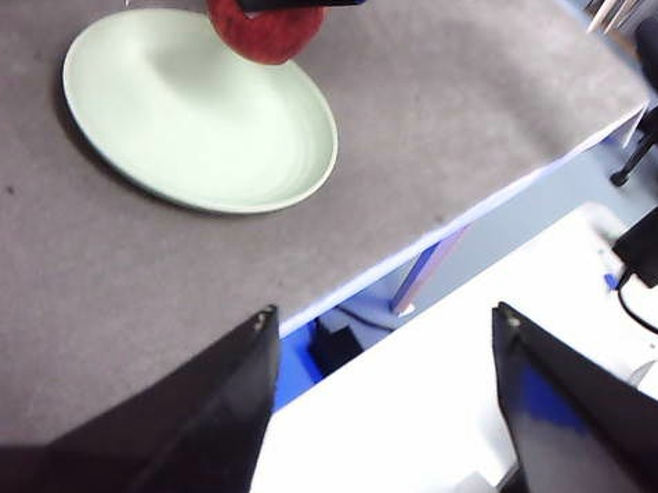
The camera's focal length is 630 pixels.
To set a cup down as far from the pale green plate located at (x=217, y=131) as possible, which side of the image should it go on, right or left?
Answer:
right
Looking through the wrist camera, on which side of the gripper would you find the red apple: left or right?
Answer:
left
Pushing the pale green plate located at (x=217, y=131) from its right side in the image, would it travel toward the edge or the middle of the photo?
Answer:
the edge
